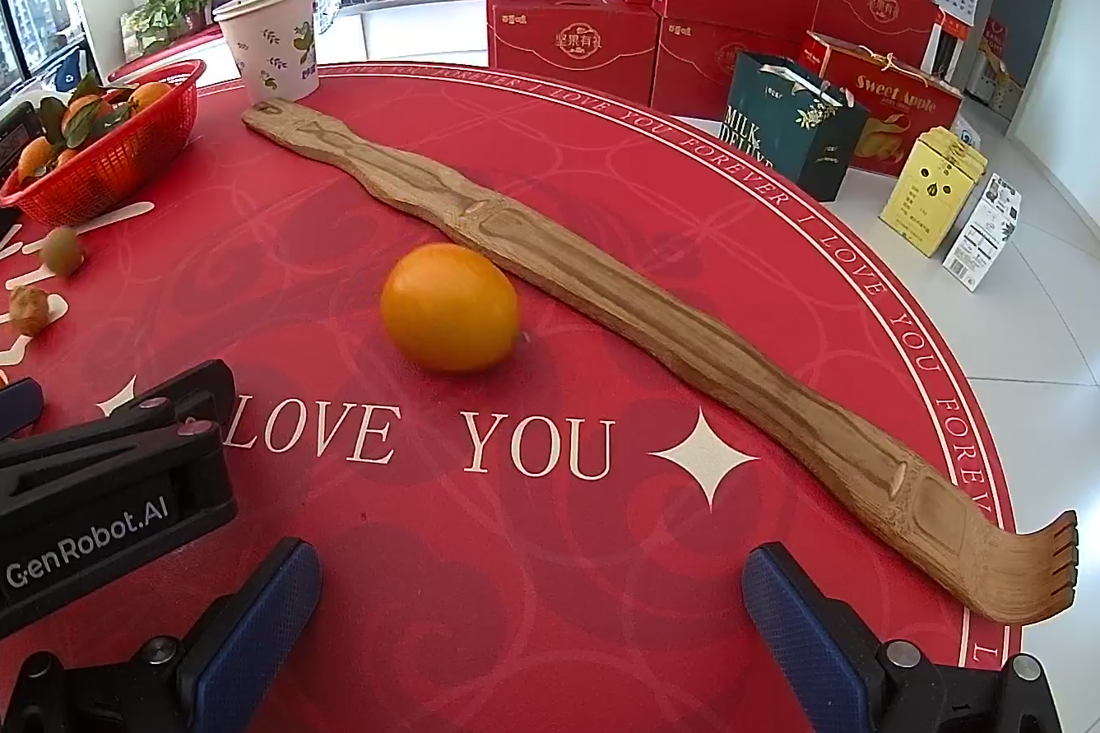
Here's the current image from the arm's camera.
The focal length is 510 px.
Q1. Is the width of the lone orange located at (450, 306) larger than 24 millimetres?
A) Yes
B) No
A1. A)

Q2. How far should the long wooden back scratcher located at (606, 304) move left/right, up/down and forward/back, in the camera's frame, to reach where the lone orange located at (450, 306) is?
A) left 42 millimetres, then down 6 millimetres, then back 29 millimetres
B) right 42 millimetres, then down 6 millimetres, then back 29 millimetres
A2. A)

